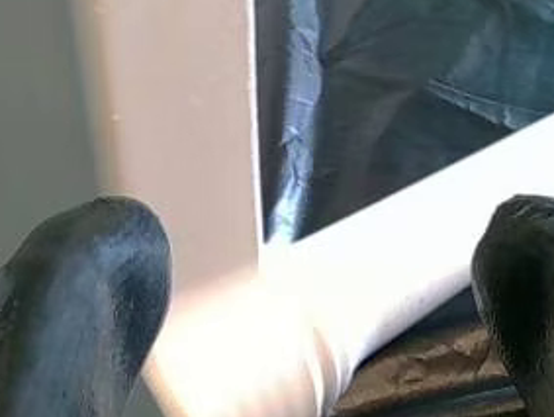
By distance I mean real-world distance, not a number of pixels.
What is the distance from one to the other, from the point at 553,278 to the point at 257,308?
0.347 ft

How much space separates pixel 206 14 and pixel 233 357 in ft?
0.25

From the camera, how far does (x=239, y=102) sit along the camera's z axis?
16.1 cm

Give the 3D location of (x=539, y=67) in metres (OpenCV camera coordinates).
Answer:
(0.130, -0.070, 0.396)

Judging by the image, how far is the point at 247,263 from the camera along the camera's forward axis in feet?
0.59

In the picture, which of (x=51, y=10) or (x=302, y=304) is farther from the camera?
(x=302, y=304)

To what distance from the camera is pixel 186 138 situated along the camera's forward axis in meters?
0.16

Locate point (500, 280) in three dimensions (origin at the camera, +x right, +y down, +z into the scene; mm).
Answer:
(27, 9, 98)

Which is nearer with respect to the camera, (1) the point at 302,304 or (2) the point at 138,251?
(2) the point at 138,251

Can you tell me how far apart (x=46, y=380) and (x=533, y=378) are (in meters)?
0.05

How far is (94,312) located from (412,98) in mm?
313

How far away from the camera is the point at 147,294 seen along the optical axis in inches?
3.73

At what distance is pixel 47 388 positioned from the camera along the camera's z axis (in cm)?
6.4

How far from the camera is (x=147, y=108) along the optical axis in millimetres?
150

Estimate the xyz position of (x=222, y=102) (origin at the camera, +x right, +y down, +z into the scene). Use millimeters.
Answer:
(-11, -21, 159)

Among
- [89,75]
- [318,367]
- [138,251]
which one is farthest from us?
[318,367]

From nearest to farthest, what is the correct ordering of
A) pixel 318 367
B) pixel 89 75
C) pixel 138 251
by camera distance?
pixel 138 251
pixel 89 75
pixel 318 367

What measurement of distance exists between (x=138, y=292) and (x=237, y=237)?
83 mm

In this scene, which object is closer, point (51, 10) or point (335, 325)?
point (51, 10)

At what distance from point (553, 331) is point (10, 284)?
55 millimetres

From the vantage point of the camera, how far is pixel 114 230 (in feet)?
0.30

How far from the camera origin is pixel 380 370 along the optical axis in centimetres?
21.7

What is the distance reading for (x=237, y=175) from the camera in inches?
6.60
